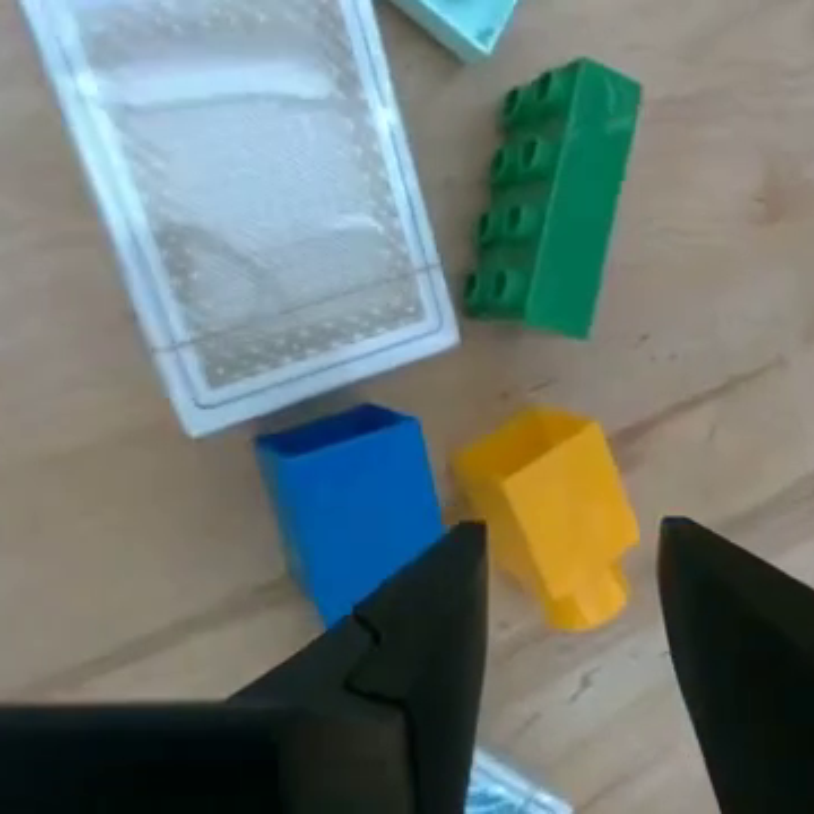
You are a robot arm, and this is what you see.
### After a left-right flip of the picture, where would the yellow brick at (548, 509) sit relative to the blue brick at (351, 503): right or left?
Left

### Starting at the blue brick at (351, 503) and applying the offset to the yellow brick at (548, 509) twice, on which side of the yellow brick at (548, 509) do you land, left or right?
Right

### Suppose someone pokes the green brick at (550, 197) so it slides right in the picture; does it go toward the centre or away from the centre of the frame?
Away from the centre

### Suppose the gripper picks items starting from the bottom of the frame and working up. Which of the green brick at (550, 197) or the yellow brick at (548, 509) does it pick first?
The yellow brick

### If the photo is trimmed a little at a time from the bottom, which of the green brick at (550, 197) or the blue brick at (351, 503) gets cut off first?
The blue brick

